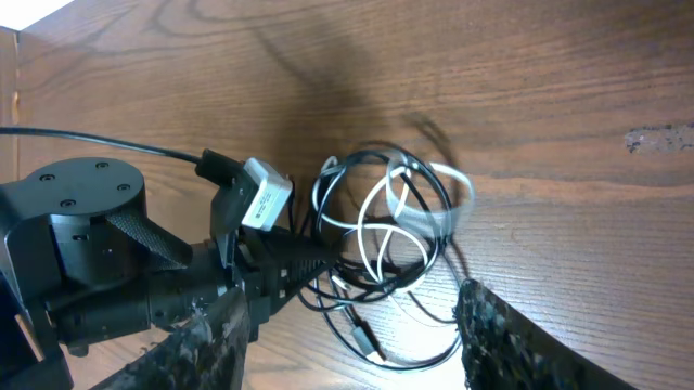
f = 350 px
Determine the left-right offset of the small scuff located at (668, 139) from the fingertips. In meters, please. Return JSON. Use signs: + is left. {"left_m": -0.208}
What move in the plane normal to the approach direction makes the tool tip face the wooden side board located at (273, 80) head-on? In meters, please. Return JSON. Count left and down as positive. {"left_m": 0.080, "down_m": -0.023}
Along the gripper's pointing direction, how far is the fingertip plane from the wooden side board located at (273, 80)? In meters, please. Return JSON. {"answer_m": 0.336}
